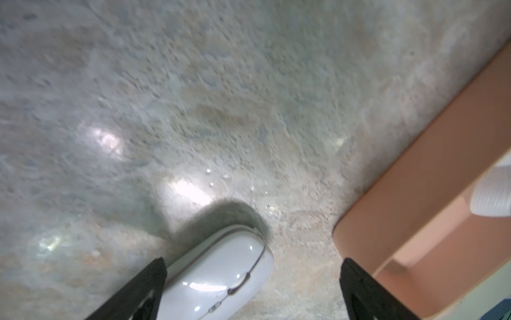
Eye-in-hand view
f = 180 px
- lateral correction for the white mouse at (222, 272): Left
